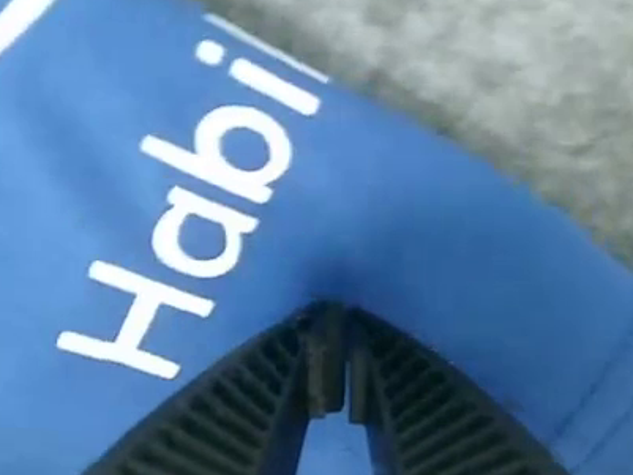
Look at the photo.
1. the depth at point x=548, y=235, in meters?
Point x=548, y=235 sits about 0.113 m away.
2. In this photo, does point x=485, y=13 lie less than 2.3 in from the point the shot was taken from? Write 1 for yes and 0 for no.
0
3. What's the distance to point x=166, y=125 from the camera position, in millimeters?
Point x=166, y=125 sits about 111 mm away.
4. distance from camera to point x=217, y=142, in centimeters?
The camera is 11.2 cm from point x=217, y=142.
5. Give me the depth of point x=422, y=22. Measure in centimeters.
I'd say 10.8 cm.
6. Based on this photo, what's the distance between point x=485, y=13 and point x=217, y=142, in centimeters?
About 4.6 cm apart.
